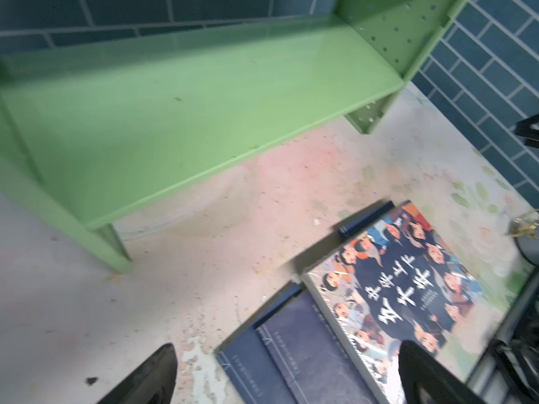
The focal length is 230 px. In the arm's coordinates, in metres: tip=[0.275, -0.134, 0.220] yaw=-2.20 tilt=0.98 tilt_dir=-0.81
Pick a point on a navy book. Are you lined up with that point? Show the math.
Navy book: pixel (320, 375)
Where the gripper would land, going straight down: (238, 351)
Error right in the image ≈ 0.098 m
Error up in the image ≈ -0.024 m
Image right, in the arm's axes = (cos(yaw), sin(yaw)) = (cos(-2.20), sin(-2.20)) = (-0.589, -0.808)
Image up, in the arm's axes = (-sin(yaw), cos(yaw)) = (0.808, -0.589)
Move = error right × image right + error up × image up = 0.098 × (-0.589, -0.808) + (-0.024) × (0.808, -0.589) = (-0.077, -0.065) m
Target = tip + move = (0.275, -0.134) + (-0.077, -0.065) = (0.198, -0.199) m
Length of the move = √((-0.077)² + (-0.065)²) = 0.101 m
Lined up (within 0.02 m)? 0.101 ≥ 0.02, so no
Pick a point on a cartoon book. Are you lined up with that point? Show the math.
Cartoon book: pixel (392, 289)
Where the gripper would land, going straight down: (238, 351)
Error right in the image ≈ 0.204 m
Error up in the image ≈ 0.071 m
Image right, in the arm's axes = (cos(yaw), sin(yaw)) = (cos(-2.20), sin(-2.20)) = (-0.589, -0.808)
Image up, in the arm's axes = (-sin(yaw), cos(yaw)) = (0.808, -0.589)
Move = error right × image right + error up × image up = 0.204 × (-0.589, -0.808) + 0.071 × (0.808, -0.589) = (-0.063, -0.207) m
Target = tip + move = (0.275, -0.134) + (-0.063, -0.207) = (0.212, -0.341) m
Length of the move = √((-0.063)² + (-0.207)²) = 0.216 m
Lined up (within 0.02 m)? 0.216 ≥ 0.02, so no
